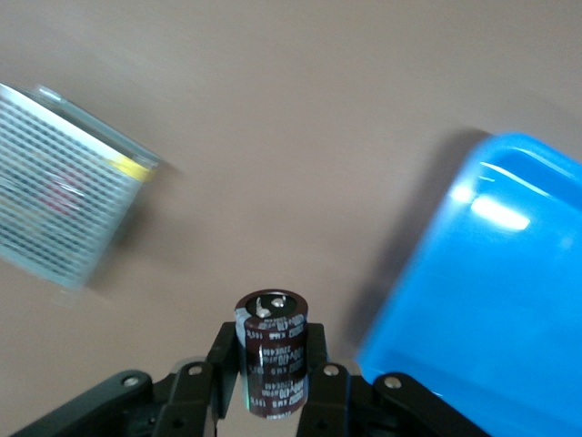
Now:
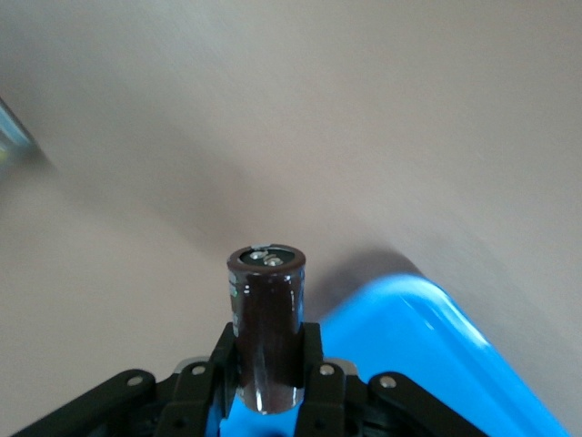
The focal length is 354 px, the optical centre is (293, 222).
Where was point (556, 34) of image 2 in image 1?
out of view
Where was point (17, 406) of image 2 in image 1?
hidden
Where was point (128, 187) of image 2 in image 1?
[243, 161]
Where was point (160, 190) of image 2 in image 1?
[270, 154]
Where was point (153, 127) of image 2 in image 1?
[247, 104]
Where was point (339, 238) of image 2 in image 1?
[423, 134]
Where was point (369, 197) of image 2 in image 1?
[435, 91]
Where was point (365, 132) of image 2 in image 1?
[414, 40]
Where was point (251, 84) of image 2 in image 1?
[313, 37]
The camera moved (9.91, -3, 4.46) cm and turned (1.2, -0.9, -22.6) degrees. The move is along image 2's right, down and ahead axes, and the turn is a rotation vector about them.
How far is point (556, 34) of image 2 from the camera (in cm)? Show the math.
Match in image 1: out of view, so can't triangulate
Depth ~ 21.7 cm
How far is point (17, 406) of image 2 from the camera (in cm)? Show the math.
Match in image 1: hidden, so can't triangulate
Depth ~ 28.0 cm
